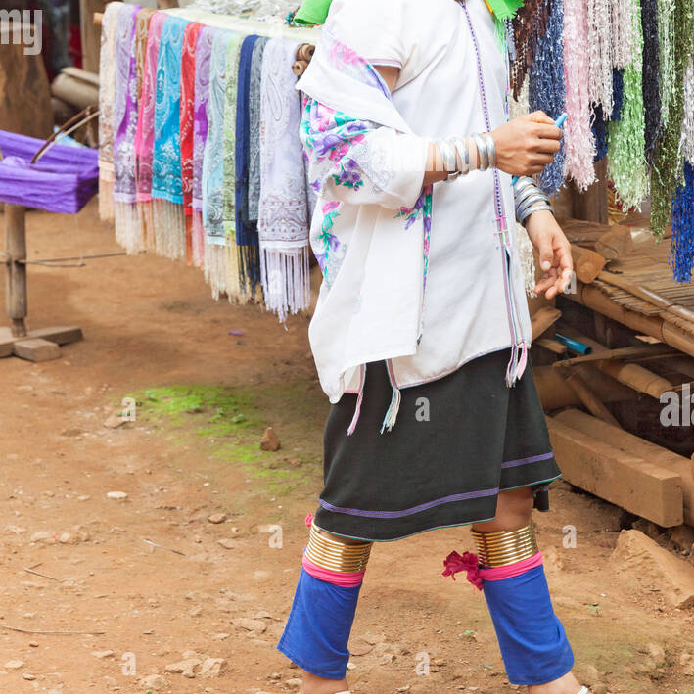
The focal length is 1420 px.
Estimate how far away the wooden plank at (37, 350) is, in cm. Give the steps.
Edge pixels: (13, 350), (60, 352)
True span ≈ 20.8 cm
Apparent span = √((60 - 13)² + (352 - 350)²) = 47 px
Depth = focal length · true span / apparent span = 1420 · 20.8 / 47 = 628.4 cm
